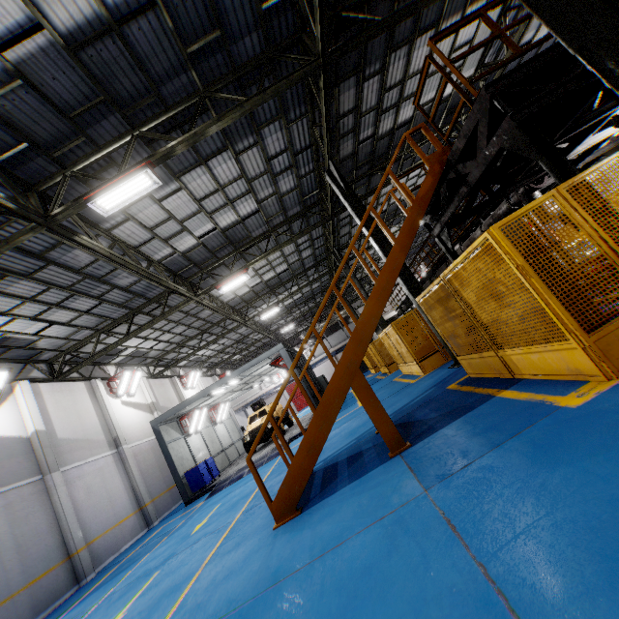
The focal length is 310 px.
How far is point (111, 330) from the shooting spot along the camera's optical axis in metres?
15.3

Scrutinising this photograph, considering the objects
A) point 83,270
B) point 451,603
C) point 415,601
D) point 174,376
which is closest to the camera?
point 451,603

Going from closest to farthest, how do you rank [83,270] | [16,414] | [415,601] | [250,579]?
[415,601] → [250,579] → [83,270] → [16,414]

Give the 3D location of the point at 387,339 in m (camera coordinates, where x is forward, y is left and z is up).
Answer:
(14.40, -3.62, -1.42)

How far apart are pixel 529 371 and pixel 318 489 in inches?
168

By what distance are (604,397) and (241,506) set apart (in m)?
8.29

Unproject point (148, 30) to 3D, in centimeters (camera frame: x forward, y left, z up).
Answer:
(609, 317, 549)

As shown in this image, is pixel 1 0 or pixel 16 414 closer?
pixel 1 0

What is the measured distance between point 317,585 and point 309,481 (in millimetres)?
3861

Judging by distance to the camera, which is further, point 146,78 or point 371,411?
point 146,78

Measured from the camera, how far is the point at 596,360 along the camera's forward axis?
361 cm

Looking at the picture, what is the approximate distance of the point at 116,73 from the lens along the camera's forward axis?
642cm

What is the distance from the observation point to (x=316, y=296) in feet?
102

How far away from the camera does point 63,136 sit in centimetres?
692

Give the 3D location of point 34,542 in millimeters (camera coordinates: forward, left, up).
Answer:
(10328, 9182, -7762)

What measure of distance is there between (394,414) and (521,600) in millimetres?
6594

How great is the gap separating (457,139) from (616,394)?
4.77 m

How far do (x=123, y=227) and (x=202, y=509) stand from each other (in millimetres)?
10408

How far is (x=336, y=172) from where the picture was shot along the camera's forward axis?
35.5 feet

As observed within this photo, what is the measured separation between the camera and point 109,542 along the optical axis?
12672mm

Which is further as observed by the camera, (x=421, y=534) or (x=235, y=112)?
(x=235, y=112)

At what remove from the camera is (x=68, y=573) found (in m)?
10.7

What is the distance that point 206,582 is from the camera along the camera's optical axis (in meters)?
4.76
